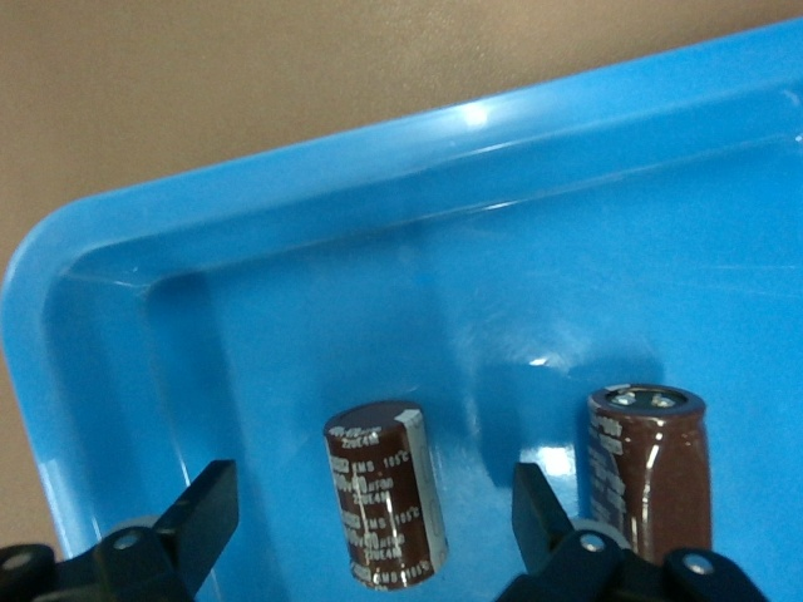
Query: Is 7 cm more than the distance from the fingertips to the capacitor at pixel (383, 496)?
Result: Yes
